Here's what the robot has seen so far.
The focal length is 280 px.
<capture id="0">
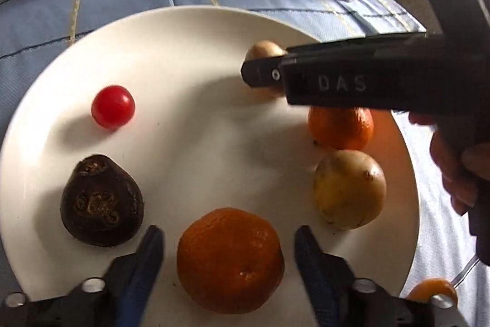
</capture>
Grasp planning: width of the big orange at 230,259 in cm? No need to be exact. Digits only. 4
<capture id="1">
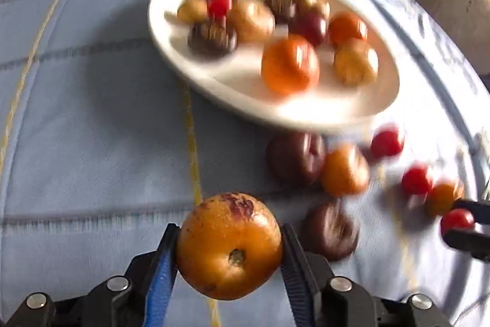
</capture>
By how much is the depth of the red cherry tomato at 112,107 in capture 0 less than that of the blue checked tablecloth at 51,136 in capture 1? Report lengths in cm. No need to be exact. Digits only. 3
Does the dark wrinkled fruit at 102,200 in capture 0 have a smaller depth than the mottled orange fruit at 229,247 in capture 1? no
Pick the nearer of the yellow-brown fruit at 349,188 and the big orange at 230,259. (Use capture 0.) big orange
